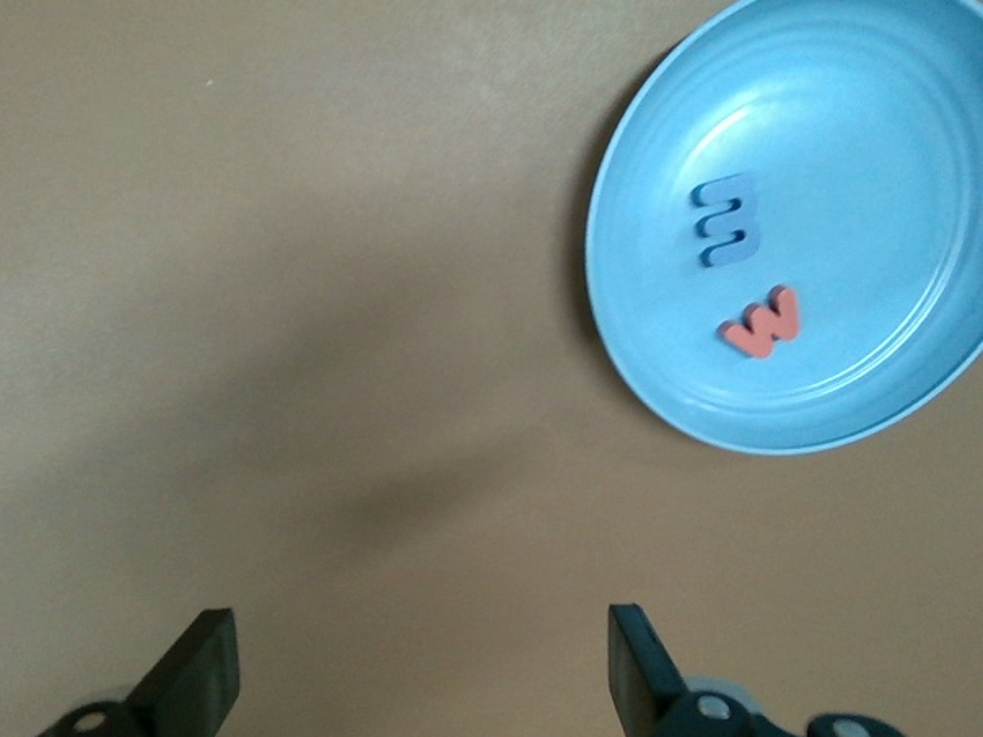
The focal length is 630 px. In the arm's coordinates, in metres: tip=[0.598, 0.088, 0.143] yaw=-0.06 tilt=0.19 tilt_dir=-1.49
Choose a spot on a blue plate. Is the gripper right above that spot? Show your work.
Blue plate: pixel (851, 401)
Going straight down, the gripper lands at: (431, 420)
Offset right in the picture ≈ 0.199 m
Offset up in the picture ≈ 0.009 m
Picture right, in the arm's axes = (cos(yaw), sin(yaw)) = (cos(-0.06), sin(-0.06)) = (0.998, -0.060)
Picture up, in the arm's axes = (-sin(yaw), cos(yaw)) = (0.060, 0.998)
Move = offset right · picture right + offset up · picture up = 0.199 · (0.998, -0.060) + 0.009 · (0.060, 0.998) = (0.199, -0.003) m
Goal = tip + move = (0.598, 0.088) + (0.199, -0.003) = (0.797, 0.085) m
Length of the move = √(0.199² + (-0.003)²) = 0.199 m
Lined up (within 0.02 m)? 0.199 ≥ 0.02, so no
